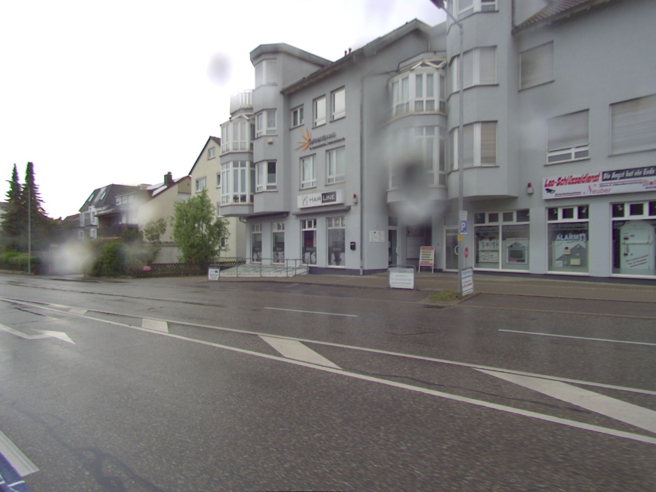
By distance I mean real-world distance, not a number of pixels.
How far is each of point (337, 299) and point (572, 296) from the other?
6.59m

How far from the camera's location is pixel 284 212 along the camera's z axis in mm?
22332

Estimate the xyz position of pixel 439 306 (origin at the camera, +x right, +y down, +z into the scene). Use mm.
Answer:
(2965, 1560, 11103)

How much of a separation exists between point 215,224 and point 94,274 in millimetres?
9378

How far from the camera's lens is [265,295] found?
14.9m

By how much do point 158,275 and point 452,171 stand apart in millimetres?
22490

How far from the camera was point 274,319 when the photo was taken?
943 inches

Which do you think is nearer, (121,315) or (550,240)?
(121,315)

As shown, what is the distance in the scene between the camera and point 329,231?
20460 millimetres

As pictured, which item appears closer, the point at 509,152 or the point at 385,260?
the point at 509,152

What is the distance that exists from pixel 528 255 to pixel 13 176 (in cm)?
8017

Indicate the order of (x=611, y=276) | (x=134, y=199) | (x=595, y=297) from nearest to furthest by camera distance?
(x=595, y=297), (x=611, y=276), (x=134, y=199)

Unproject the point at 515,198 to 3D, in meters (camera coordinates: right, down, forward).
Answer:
(7.38, -1.84, 16.56)

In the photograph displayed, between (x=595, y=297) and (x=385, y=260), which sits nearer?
(x=595, y=297)

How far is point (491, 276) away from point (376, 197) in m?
5.81

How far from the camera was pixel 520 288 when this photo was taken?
13.5 m

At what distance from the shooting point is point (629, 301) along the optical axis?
10639 mm

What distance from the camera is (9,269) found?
4289cm

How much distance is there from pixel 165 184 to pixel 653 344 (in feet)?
159

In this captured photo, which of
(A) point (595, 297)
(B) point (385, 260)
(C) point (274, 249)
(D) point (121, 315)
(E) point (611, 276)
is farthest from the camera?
(C) point (274, 249)

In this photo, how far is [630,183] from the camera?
13.7 m

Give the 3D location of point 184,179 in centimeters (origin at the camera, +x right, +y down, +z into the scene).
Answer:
(-1733, -777, 4842)

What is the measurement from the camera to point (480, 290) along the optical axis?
43.2ft
